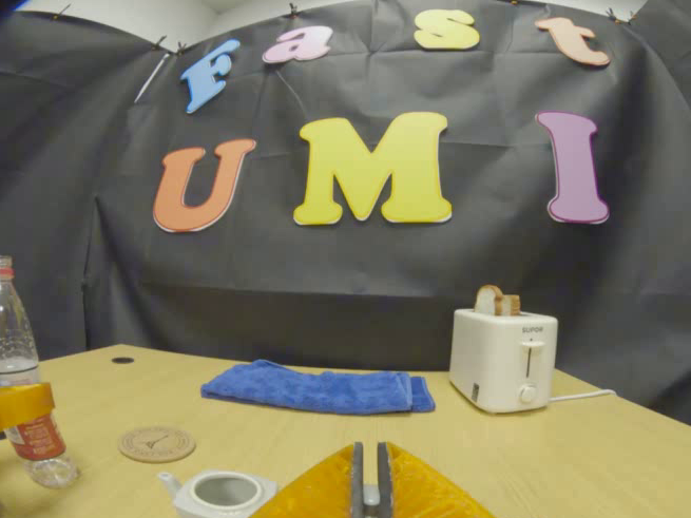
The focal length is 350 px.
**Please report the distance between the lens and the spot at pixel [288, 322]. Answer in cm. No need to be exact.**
The spot at pixel [288, 322] sits about 80 centimetres away.

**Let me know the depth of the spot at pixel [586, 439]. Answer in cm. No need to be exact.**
30 centimetres, roughly.

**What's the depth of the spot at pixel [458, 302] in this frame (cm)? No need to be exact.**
About 70 centimetres from the camera.

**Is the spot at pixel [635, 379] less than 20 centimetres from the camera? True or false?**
False

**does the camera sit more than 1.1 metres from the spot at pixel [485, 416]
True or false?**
False

